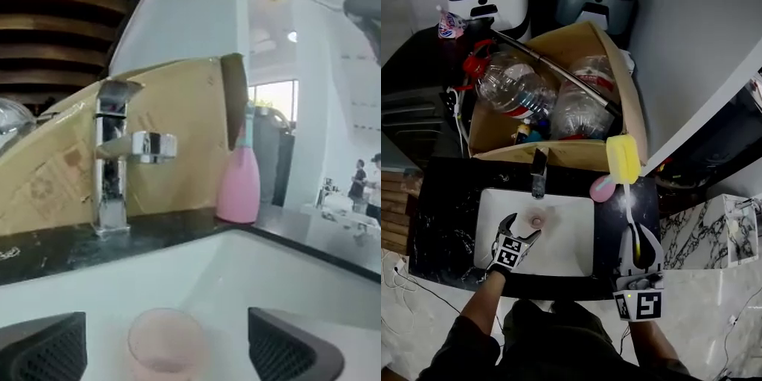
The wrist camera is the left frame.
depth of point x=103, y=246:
18.1 centimetres
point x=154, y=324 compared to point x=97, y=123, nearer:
point x=154, y=324
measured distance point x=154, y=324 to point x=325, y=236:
32.8 centimetres
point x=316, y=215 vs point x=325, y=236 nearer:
point x=325, y=236
